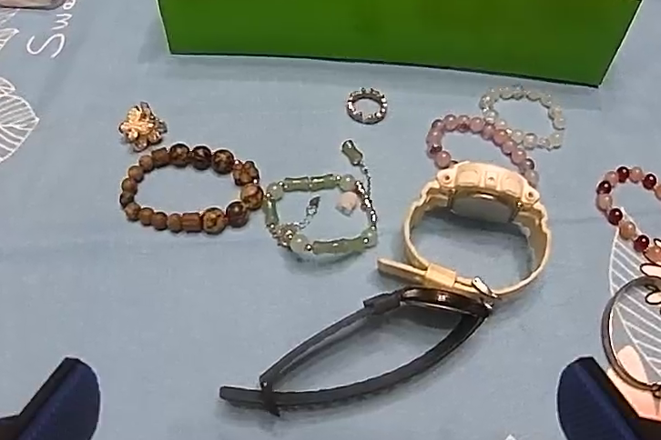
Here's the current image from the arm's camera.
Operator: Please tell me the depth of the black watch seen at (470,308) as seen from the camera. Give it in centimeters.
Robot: That's 23.1 cm.
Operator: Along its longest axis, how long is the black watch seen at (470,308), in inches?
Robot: 4.1 in end to end.
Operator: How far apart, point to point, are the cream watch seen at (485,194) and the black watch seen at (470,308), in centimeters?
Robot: Around 5.0 cm, point to point.
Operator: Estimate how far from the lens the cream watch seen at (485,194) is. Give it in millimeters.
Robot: 239 mm, roughly.
